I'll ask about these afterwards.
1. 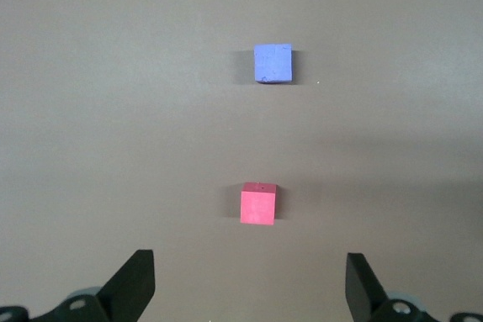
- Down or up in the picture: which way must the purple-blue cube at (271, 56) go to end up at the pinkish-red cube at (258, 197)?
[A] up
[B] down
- [B] down
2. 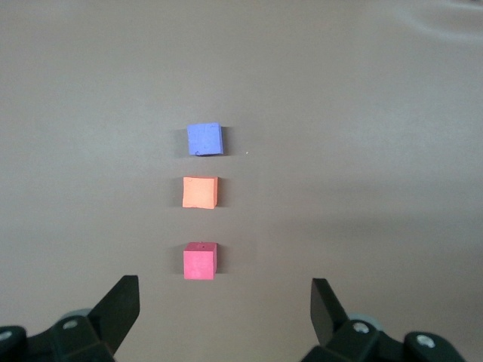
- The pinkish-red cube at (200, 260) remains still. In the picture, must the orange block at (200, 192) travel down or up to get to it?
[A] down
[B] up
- [A] down
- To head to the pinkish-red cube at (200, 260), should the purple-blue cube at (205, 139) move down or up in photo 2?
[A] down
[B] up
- [A] down
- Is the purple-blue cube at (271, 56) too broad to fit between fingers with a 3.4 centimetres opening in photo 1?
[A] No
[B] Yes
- [B] Yes
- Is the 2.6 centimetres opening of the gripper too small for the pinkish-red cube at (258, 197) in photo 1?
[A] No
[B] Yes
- [B] Yes
